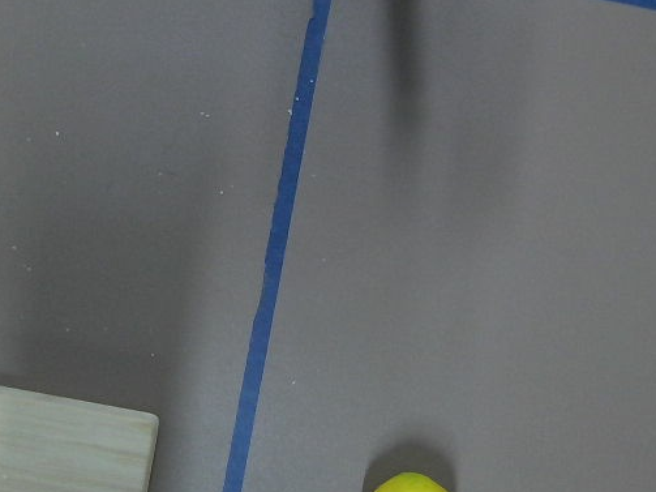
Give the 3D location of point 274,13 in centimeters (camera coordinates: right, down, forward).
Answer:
(-2.8, -12.3, 31.8)

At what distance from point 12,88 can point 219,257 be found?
140 millimetres

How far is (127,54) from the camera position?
12.36 inches

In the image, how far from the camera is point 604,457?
1.106ft

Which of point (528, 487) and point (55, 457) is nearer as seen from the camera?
point (55, 457)

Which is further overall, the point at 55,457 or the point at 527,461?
the point at 527,461

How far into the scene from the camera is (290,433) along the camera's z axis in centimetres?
32.6

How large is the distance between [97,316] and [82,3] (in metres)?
0.165

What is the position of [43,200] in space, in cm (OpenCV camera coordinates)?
(-15.1, -2.4, 31.5)

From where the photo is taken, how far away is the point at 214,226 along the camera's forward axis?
0.320m

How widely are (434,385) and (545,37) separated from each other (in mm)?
197

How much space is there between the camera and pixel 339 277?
325 mm

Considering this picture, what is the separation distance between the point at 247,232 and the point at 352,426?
4.70 inches

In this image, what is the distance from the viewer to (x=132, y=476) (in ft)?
1.017

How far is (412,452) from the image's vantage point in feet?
1.084

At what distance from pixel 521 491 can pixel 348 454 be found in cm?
9.7

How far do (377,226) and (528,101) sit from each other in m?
0.105

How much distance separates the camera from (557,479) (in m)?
0.336

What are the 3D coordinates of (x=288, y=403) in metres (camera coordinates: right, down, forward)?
(-0.021, 0.085, 0.326)

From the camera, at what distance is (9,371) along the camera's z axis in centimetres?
31.7
